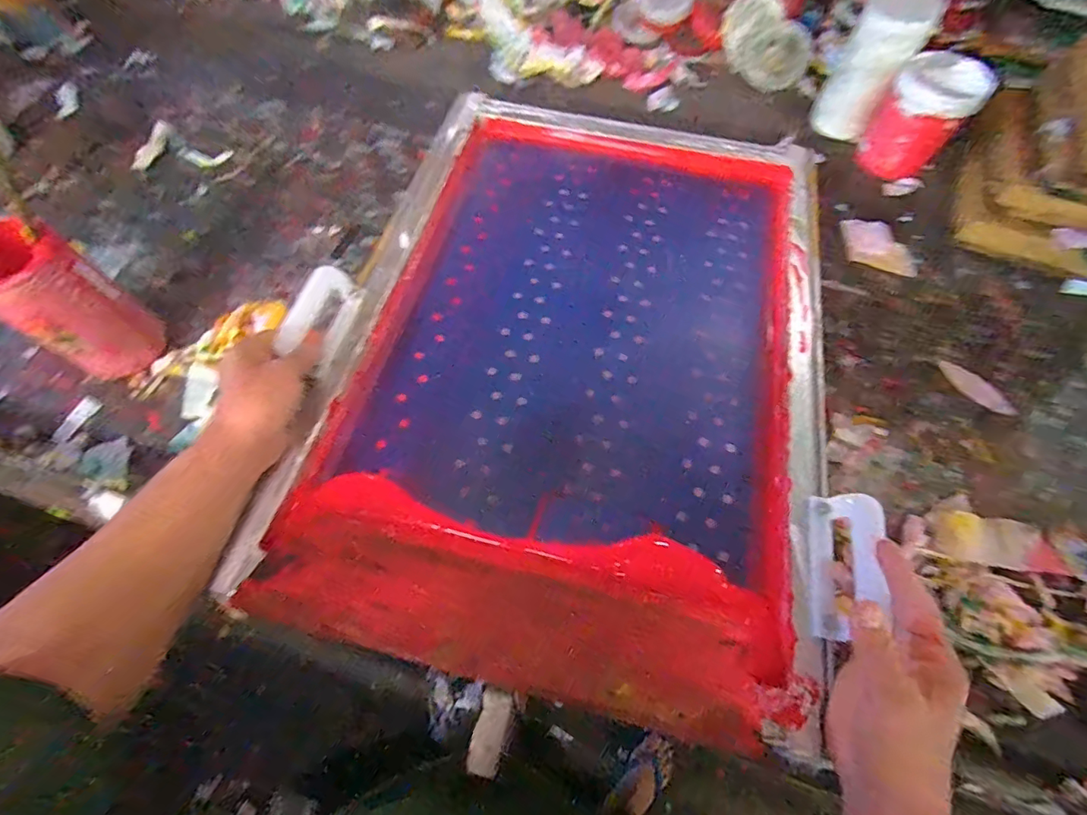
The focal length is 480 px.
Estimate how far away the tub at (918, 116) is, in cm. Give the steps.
Endpoints: (975, 57), (865, 172)
True span ≈ 24.1 cm
Span in pixels = √((975 - 865)² + (172 - 57)²) = 159 px
Distance from the camera = focal length · true span / span in pixels = 480 · 24.1 / 159 = 72.8 cm
